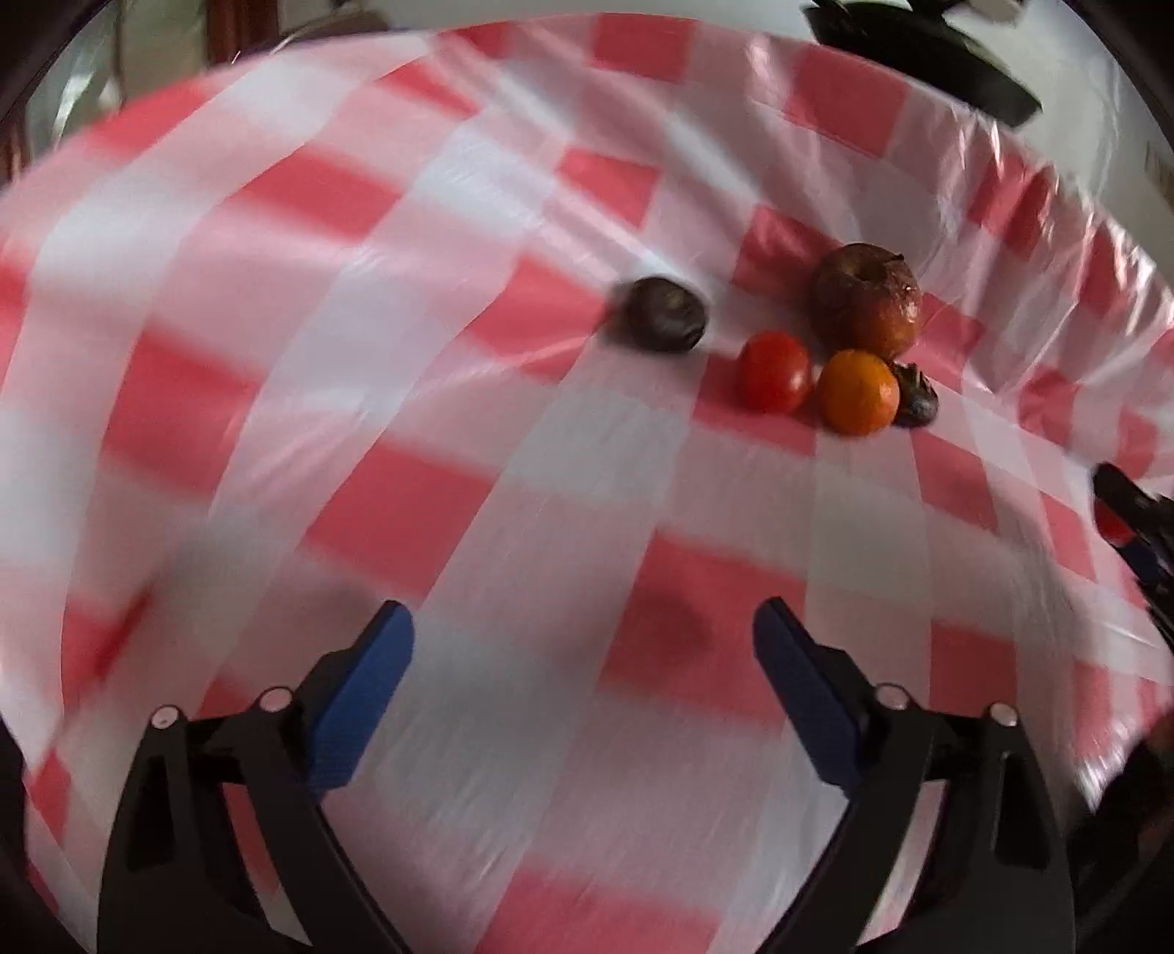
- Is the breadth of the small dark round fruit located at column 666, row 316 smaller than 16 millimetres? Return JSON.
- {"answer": false}
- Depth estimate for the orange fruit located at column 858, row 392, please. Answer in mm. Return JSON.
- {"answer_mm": 162}
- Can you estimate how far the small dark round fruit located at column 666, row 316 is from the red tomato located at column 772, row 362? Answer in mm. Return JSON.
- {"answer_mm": 53}
